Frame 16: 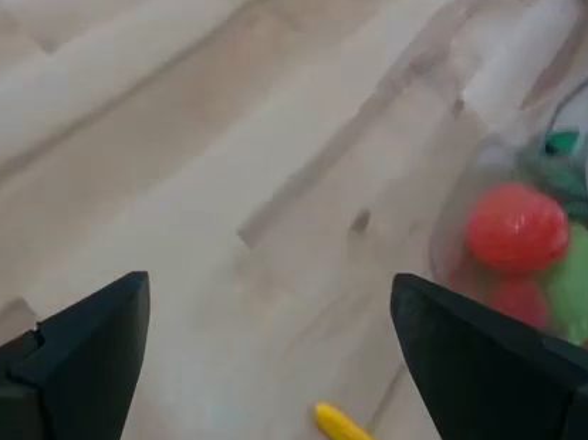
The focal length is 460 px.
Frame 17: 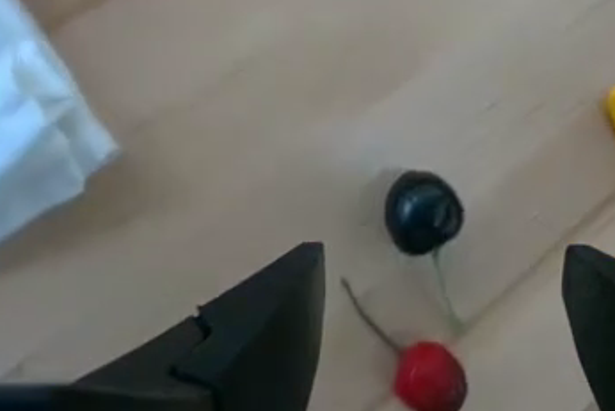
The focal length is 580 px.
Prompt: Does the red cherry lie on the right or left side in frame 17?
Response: Right.

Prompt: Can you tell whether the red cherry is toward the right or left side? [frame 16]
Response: Right.

